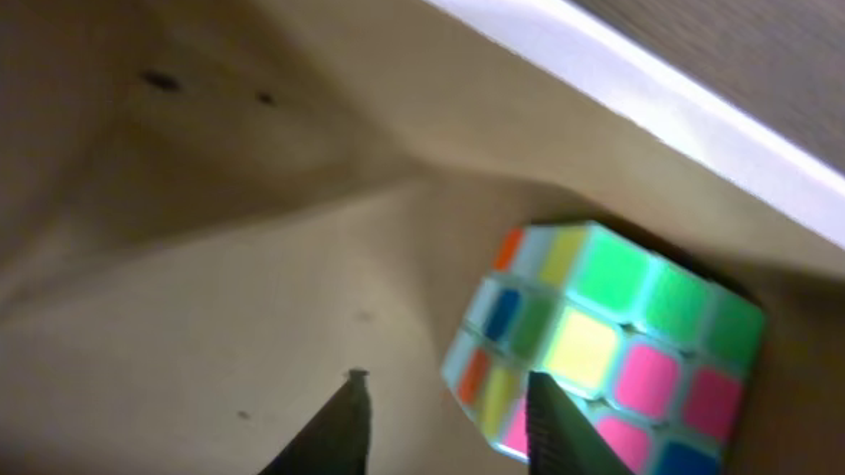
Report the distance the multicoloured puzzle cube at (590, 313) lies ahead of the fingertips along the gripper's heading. Something like 1.8 cm.
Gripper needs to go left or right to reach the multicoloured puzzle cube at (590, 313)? right
